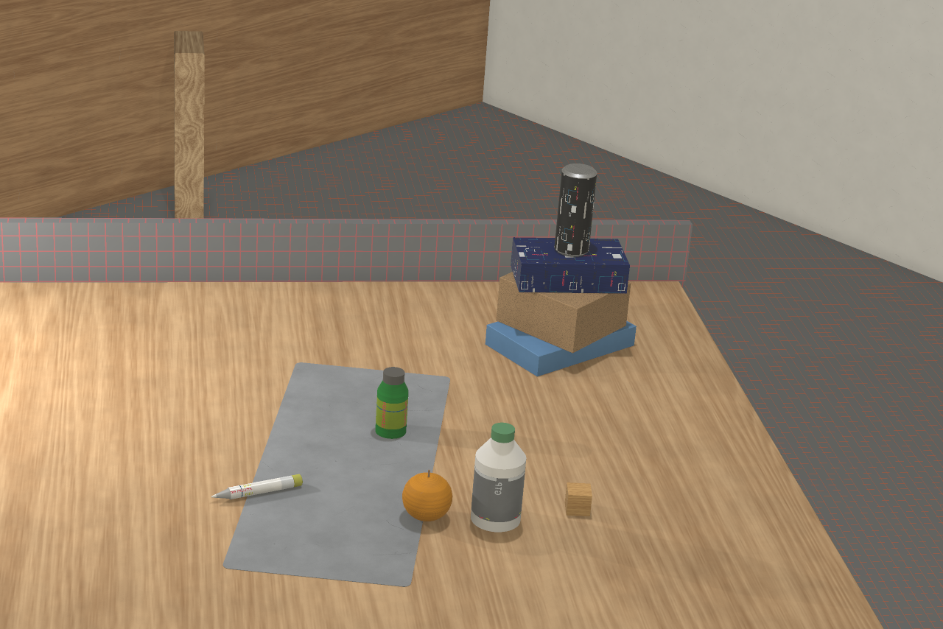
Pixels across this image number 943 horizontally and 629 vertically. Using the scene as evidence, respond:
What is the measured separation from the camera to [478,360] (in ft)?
9.188

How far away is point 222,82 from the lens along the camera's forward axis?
18.230 feet

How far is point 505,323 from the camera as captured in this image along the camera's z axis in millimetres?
2837

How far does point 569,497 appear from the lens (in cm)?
240.5

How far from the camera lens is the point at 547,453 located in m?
2.561

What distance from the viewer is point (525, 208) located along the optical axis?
5589 mm

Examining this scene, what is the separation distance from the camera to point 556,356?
277.4 centimetres

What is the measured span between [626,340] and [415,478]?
2.018 ft

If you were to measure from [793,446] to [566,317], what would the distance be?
1.762m

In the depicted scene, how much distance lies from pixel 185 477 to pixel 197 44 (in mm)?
2934

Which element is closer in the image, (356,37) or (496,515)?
(496,515)

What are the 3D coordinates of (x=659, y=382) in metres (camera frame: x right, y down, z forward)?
(0.285, 0.103, 2.776)

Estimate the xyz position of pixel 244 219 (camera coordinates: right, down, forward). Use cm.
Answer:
(-36.6, -15.3, 296.2)

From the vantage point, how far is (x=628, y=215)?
5.597 meters

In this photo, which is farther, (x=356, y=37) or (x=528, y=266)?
(x=356, y=37)

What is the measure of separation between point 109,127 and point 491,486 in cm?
324.8

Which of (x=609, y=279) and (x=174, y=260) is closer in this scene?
(x=609, y=279)

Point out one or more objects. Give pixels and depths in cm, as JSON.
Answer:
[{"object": "marker", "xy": [260, 487], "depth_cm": 240.3}, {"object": "box", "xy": [569, 271], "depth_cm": 276.4}]
